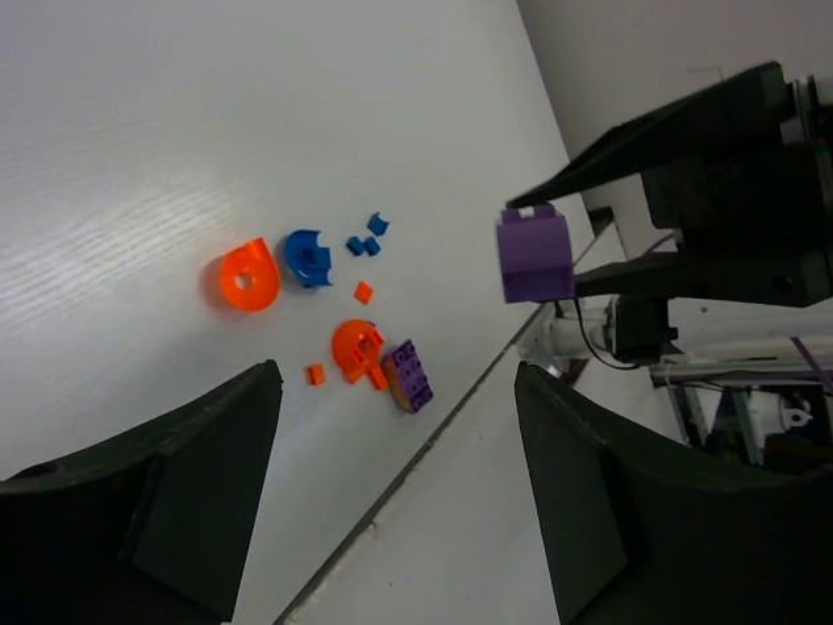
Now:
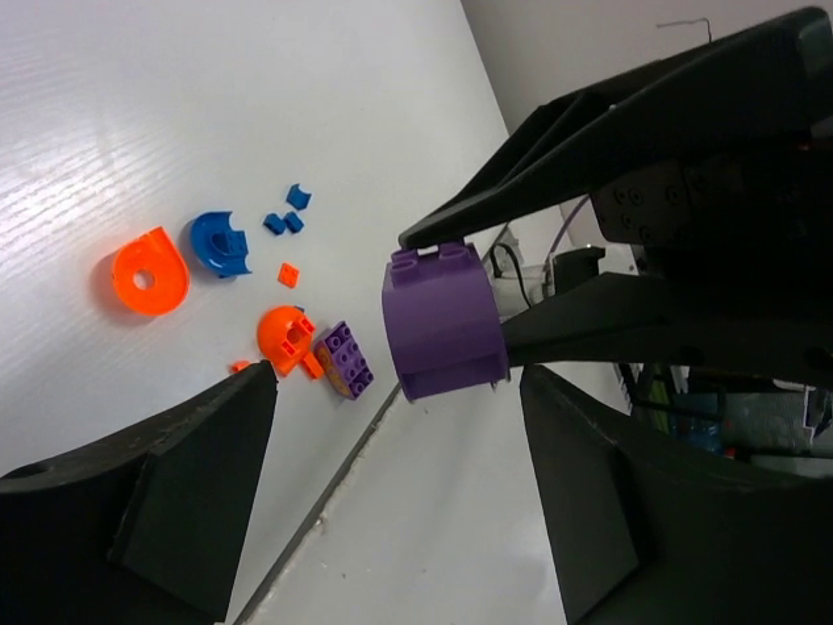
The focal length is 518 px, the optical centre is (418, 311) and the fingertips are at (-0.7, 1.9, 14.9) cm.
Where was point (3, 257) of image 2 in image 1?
[139, 250]
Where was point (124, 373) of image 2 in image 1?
[219, 359]
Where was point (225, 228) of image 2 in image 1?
[313, 244]
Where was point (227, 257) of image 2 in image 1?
[313, 269]
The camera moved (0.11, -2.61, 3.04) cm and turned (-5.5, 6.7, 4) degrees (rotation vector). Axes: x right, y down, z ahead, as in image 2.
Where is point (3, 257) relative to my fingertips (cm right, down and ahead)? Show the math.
Match in image 1: (139, 250)
Lens distortion: too large to triangulate
Estimated depth ≈ 26.9 cm
Right of the camera ≈ -21.9 cm
Down from the camera ≈ -2.8 cm
Offset = (right, down, depth) − fingertips = (-21.9, -2.8, 26.9) − (-0.7, 1.9, 14.9) = (-21.2, -4.7, 12.0) cm
If I closed now, would that point be between the fingertips? no
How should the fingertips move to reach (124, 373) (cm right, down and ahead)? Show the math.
Match in image 1: (219, 359)
Lens distortion: small
Without the rotation = (219, 359) rotated by (5.5, -6.7, -4) degrees = (150, 327)
Disparity in y = 327 − 373 = -46 px
Pixels from centre = 327 − 311 = 16 px
Depth = (focal length × move down − pixels from centre × move ahead) / disparity = (518 × (-2.61) − 16 × 3.04) / (-46) = (-1351.98 − 48.64) / (-46) = -1400.62 / (-46) = 30.4 cm
Right of the camera ≈ -17.4 cm
Down from the camera ≈ 3.7 cm
Offset = (right, down, depth) − fingertips = (-17.4, 3.7, 30.4) − (-0.7, 1.9, 14.9) = (-16.7, 1.8, 15.5) cm
If I closed now, would that point be between the fingertips? no
